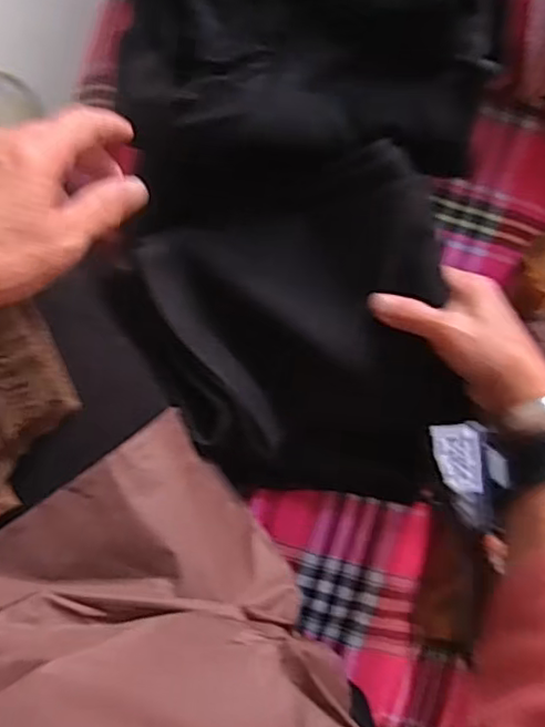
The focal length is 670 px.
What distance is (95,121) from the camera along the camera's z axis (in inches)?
12.83

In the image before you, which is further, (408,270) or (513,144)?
(513,144)

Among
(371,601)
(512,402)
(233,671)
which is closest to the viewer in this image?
(233,671)

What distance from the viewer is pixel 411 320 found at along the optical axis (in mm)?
476

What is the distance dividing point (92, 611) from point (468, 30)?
17.38 inches

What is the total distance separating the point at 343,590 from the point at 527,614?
0.189 metres

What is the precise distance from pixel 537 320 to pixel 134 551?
0.342m

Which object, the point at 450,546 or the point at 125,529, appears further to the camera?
the point at 450,546

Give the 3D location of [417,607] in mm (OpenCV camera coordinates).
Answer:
(118, 204, 573)

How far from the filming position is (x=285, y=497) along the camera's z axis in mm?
557

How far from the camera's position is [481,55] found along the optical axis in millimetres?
464

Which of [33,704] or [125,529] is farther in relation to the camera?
[125,529]

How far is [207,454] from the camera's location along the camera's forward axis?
462mm

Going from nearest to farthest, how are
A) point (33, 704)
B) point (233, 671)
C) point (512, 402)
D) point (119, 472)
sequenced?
1. point (33, 704)
2. point (233, 671)
3. point (119, 472)
4. point (512, 402)

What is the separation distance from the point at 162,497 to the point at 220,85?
0.265m

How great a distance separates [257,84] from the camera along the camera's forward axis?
0.444m

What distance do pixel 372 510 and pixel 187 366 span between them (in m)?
0.211

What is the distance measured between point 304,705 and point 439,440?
0.216 m

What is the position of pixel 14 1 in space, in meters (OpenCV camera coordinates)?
(-0.373, -0.520, 0.937)

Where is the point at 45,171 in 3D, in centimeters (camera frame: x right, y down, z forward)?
(-10.4, -8.7, 29.6)

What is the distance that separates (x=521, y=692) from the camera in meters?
0.372

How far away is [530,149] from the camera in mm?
564

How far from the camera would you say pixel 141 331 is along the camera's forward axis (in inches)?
18.10
